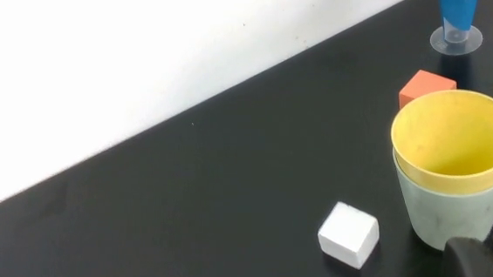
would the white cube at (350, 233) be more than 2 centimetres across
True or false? True
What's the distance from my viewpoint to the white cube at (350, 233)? Roughly 0.410 metres from the viewpoint.
